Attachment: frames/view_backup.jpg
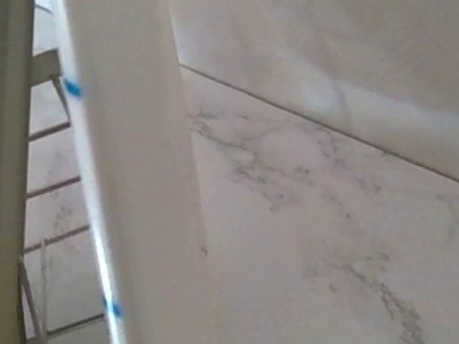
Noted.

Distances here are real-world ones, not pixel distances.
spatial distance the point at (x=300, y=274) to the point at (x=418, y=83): 4 inches
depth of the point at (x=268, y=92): 16 inches
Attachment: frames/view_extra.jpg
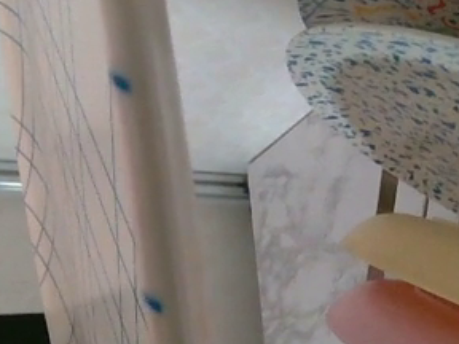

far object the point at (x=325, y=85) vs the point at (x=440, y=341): the point at (x=325, y=85)
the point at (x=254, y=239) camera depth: 34 inches
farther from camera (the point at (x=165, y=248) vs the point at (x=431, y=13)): the point at (x=431, y=13)
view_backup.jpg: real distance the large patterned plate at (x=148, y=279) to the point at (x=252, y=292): 10 inches
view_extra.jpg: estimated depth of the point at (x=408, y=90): 11 inches
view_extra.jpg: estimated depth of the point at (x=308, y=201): 29 inches
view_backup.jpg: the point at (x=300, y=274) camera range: 12 inches
